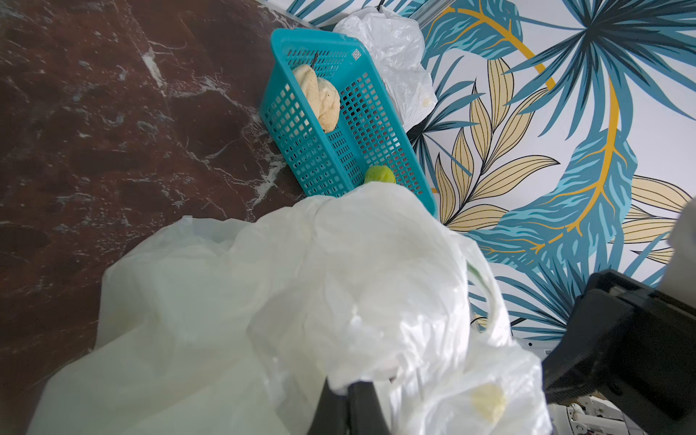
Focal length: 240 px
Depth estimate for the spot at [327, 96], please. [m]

Roughly 0.387 m from the viewpoint.

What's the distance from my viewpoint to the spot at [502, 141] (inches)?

The depth is 26.3 in.

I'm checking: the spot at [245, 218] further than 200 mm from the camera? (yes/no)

Yes.

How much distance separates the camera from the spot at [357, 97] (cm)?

I'd estimate 48.9 cm.

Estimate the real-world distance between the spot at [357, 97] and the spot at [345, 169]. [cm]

Straight line: 13.7 cm.

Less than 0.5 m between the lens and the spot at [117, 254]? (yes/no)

Yes.

